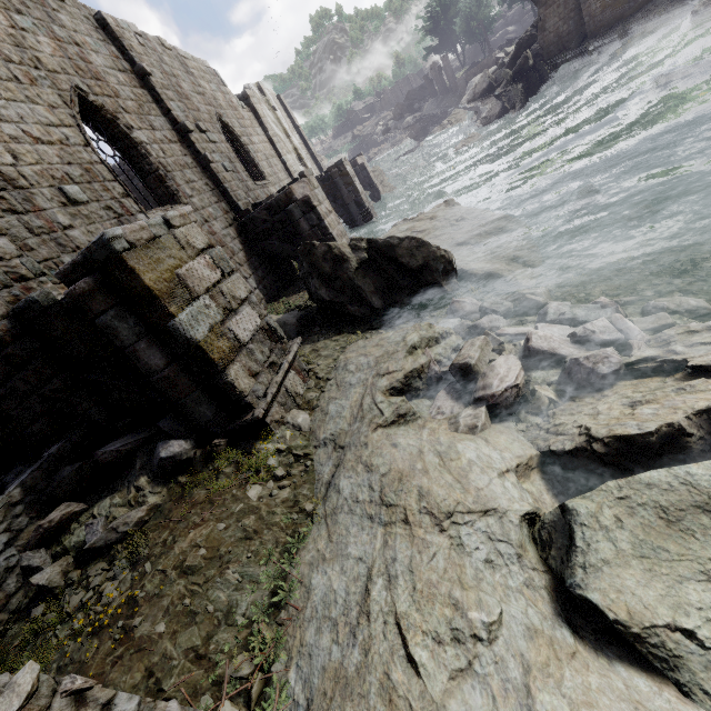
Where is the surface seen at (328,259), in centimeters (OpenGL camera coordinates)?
(-66, 234, -864)

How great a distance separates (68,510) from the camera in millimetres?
4590

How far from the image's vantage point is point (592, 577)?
2543 millimetres

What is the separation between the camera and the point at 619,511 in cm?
273

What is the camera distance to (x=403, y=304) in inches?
351

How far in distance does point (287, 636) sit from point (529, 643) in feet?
6.89

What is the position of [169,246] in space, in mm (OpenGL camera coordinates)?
(-2744, 1614, -5242)

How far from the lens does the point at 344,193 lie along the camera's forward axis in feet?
68.6

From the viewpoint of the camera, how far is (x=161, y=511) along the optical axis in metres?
4.59

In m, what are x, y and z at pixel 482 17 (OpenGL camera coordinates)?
(19.53, 51.95, -54.59)

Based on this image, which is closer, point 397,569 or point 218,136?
point 397,569

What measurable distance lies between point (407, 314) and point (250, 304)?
151 inches

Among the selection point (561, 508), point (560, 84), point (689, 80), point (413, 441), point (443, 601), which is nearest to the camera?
point (443, 601)

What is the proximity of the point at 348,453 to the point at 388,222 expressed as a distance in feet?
55.1

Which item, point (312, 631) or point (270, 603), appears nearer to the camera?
point (312, 631)

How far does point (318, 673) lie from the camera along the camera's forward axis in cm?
284

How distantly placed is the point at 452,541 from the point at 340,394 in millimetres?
3465

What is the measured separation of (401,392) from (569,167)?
14419mm

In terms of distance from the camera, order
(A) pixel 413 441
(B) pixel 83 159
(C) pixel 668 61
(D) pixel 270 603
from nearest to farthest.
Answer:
(D) pixel 270 603, (A) pixel 413 441, (B) pixel 83 159, (C) pixel 668 61

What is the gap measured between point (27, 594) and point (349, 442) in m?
4.18

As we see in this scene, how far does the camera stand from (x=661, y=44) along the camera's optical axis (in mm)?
19266

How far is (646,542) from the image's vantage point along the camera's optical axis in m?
2.55

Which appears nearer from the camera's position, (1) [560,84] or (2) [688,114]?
(2) [688,114]
